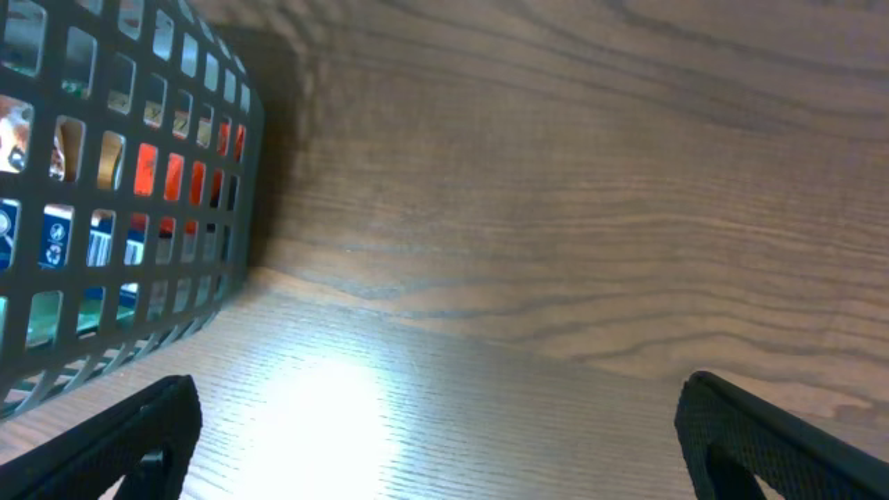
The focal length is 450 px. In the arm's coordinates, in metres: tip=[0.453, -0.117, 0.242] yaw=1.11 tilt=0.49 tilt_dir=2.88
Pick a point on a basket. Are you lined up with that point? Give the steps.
Basket: at (131, 109)
Where the gripper would land: (477, 310)
Gap right in the picture ~ -0.159 m
Gap up in the picture ~ 0.106 m
Picture right, in the arm's axes = (cos(yaw), sin(yaw)) = (cos(1.11), sin(1.11)) = (0.445, 0.896)
Picture up, in the arm's axes = (-sin(yaw), cos(yaw)) = (-0.896, 0.445)
Move = gap right * picture right + gap up * picture up = -0.159 * (0.445, 0.896) + 0.106 * (-0.896, 0.445) = (-0.166, -0.095) m
Goal = tip + move = (0.453, -0.117) + (-0.166, -0.095) = (0.287, -0.212) m
Distance to move = sqrt((-0.166)**2 + (-0.095)**2) = 0.191 m
Lined up (within 0.02 m)? 0.191 >= 0.02, so no
